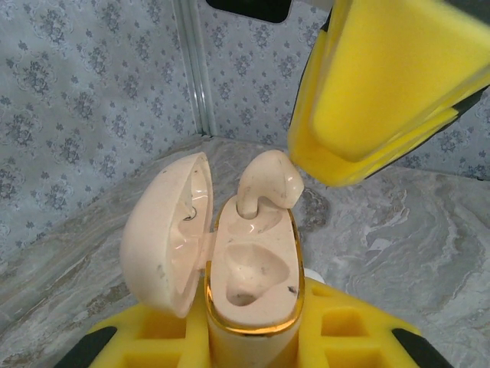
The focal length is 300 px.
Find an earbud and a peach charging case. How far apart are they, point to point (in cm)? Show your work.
Earbud: pixel (271, 176), depth ≈ 8.1 cm
Peach charging case: pixel (249, 258), depth ≈ 7.3 cm
Offset across the image ≈ 2.1 cm
Depth offset = 8.1 − 7.3 = 0.8 cm
Total distance = √(offset across the image² + depth offset²) = √(2.1² + 0.8²) = 2.2 cm
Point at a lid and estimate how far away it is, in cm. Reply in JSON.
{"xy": [165, 244], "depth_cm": 6.0}
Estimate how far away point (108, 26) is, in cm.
56.3
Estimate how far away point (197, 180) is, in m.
0.081
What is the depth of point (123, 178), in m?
0.658
